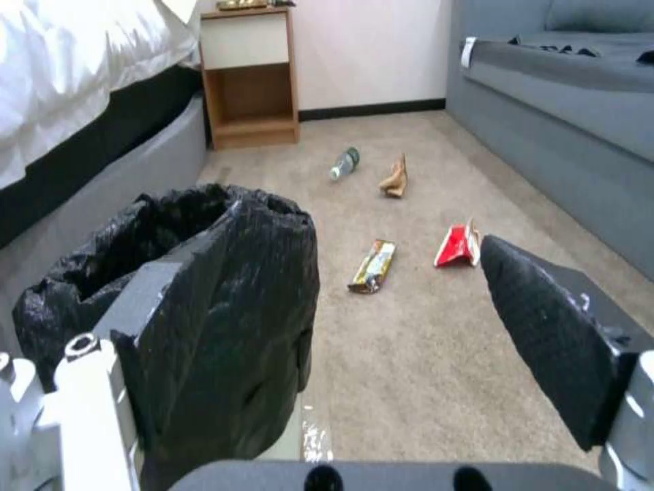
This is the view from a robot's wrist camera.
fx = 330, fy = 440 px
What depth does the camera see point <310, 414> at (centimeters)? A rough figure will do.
53
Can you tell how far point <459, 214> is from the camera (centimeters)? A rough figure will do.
98
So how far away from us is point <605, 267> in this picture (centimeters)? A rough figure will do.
75
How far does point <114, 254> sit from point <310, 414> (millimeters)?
330
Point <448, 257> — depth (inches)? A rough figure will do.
31
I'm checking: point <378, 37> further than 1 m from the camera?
yes
